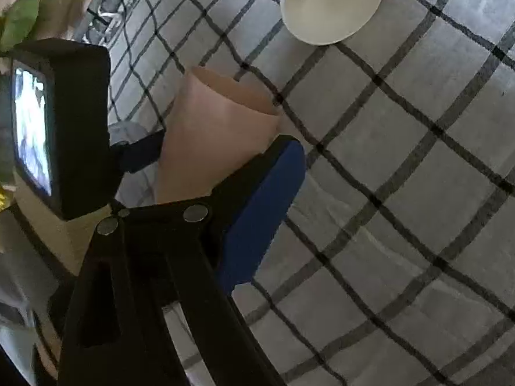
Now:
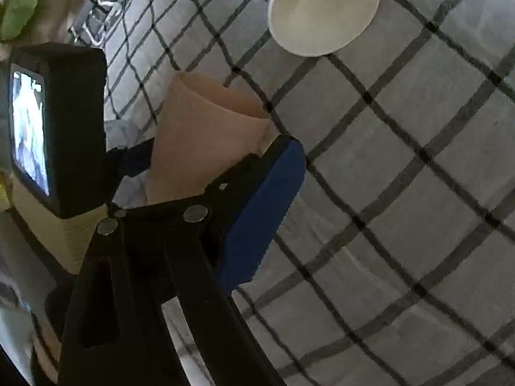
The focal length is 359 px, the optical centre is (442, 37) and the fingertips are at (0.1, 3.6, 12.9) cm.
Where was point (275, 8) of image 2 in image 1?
out of view
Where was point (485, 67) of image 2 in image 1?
[489, 43]
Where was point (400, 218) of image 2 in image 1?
[416, 193]
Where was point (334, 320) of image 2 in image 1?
[354, 305]
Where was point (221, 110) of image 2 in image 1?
[230, 105]
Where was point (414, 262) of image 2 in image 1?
[432, 236]
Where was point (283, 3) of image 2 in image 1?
out of view
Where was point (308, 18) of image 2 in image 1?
[318, 7]
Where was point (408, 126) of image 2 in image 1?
[419, 104]
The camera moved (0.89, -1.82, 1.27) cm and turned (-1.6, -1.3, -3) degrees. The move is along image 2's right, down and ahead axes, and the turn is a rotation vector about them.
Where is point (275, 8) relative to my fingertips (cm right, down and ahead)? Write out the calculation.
Match in image 1: out of view, so can't triangulate
Depth by eye ~ 18.7 cm
Right of the camera ~ -9.4 cm
Down from the camera ~ -1.7 cm
From the fingertips = (right, down, depth) - fingertips = (-9.4, -1.7, 18.7) - (0.1, 3.6, 12.9) = (-9.5, -5.3, 5.8) cm
Between the fingers? no
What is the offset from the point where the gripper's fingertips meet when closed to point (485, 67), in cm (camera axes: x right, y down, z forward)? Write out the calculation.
Match in image 1: (489, 43)
Lens distortion: small
Corrected for the turn = (489, 43) rotated by (1.6, 1.3, 3) degrees = (497, 36)
Shift in y = 36 - 67 = -31 px
Pixels from centre = 36 - 37 = -1 px
Depth = (focal length * move down - pixels from centre * move ahead) / shift = (359 * (-1.82) - (-1) * 1.27) / (-31) = (-653.38 - (-1.27)) / (-31) = -652.11 / (-31) = 21.0 cm
Right of the camera = (x - centre x) * depth / focal length = (485 - 442) * 21.0 / 359 = 2.5 cm
Down from the camera = (y - centre y) * depth / focal length = (67 - 37) * 21.0 / 359 = 1.8 cm
From the fingertips = (right, down, depth) - fingertips = (2.5, 1.8, 21.0) - (0.1, 3.6, 12.9) = (2.4, -1.8, 8.1) cm
Between the fingers? no
